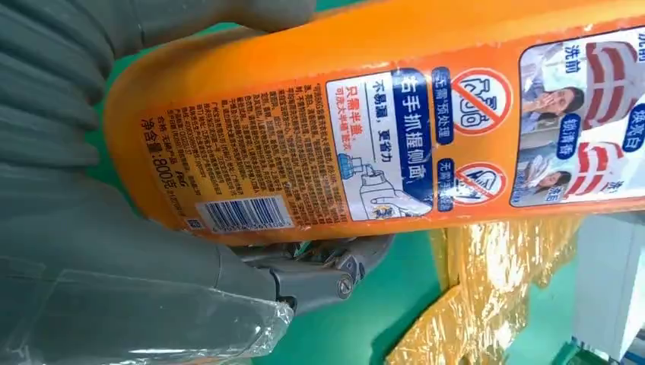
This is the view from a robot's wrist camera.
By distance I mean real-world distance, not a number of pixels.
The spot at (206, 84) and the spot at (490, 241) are three hundred seventy-four millimetres apart.
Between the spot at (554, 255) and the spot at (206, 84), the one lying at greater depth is the spot at (554, 255).
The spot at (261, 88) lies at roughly ninety-two millimetres from the camera.
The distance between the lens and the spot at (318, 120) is ninety-two millimetres.
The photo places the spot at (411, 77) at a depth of eighty-four millimetres.
